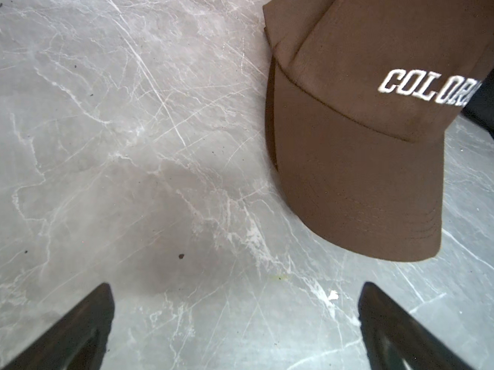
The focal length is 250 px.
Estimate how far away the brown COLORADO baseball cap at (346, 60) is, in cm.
17.8
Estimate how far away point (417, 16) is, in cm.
15.8
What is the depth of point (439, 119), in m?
0.171
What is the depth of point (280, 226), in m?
0.198
